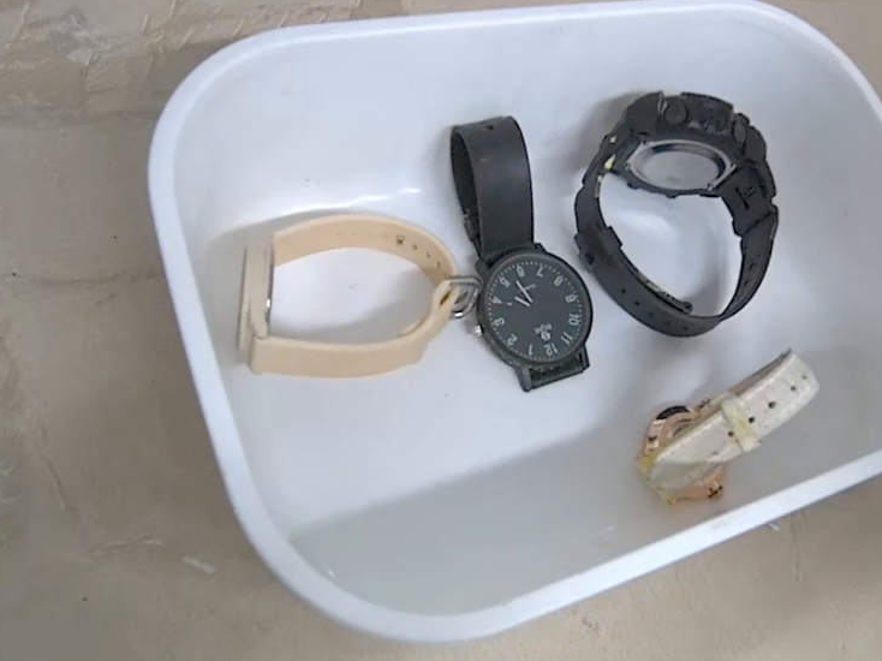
Input: To have a horizontal scan of the image reach the black rubber watch at (683,144) only after the cream-strapped watch at (353,230), should it begin at the right or left edge?
Output: left
Input: If the black rubber watch at (683,144) tows the cream-strapped watch at (353,230) behind it, which way is the pair heading in the image, left or right?
Output: right
